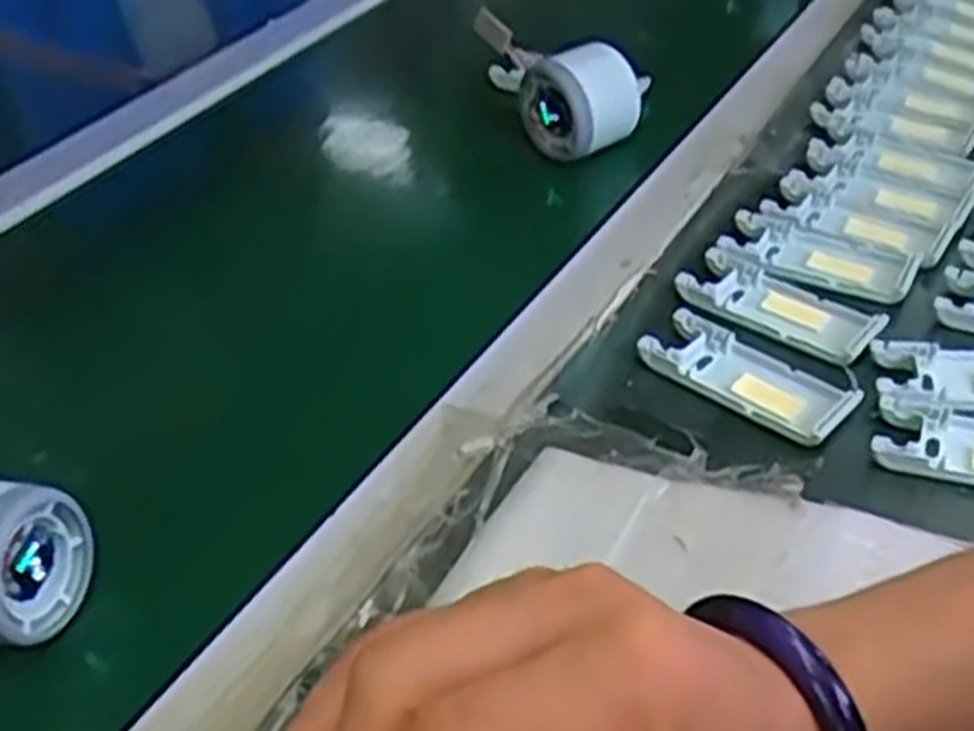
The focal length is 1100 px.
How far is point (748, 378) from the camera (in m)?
0.518
